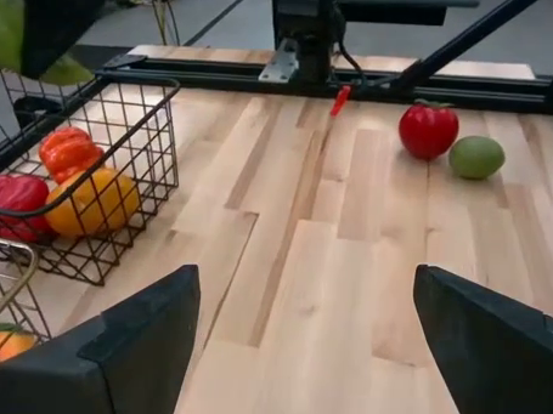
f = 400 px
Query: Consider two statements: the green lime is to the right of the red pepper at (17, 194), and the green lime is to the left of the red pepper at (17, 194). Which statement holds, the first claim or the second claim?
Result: the first claim
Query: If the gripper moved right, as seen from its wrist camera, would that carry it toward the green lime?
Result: yes
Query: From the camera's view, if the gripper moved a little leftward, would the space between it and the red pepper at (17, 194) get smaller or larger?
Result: smaller
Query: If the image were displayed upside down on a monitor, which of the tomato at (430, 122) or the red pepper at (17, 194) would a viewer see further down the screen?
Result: the tomato
